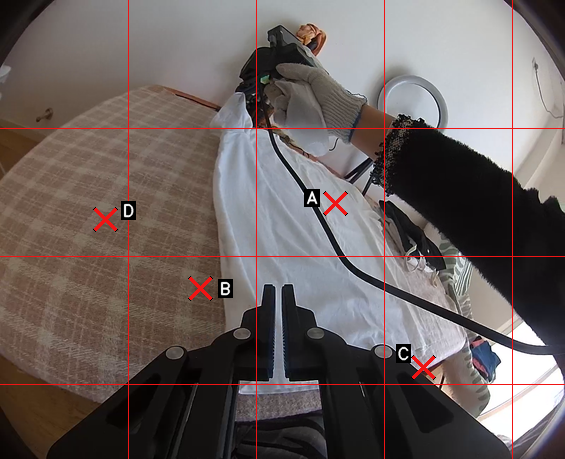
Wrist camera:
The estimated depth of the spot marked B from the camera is 6 inches.
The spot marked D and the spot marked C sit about 18 inches from each other.
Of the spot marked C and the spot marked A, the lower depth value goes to the spot marked C.
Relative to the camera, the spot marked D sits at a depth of 5 inches.
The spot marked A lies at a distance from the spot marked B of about 14 inches.
